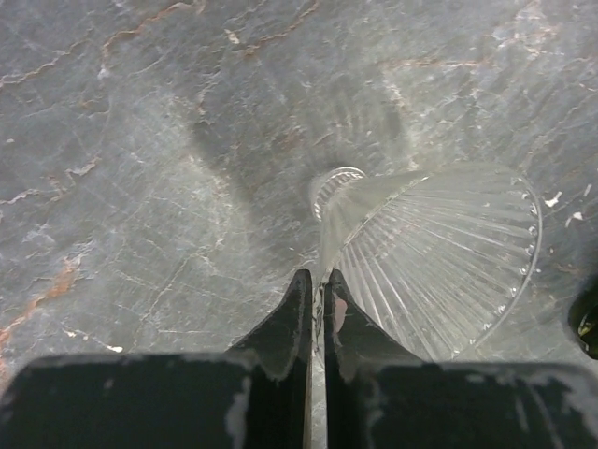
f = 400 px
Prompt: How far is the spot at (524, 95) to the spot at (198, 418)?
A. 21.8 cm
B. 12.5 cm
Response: A

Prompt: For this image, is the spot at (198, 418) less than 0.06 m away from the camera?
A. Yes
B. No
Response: A

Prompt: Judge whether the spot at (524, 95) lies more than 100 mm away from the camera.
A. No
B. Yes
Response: B

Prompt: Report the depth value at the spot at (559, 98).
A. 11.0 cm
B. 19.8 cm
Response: B

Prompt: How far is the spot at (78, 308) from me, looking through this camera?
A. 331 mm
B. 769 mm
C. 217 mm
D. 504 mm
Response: C

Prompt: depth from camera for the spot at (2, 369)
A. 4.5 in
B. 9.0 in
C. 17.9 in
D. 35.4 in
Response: B

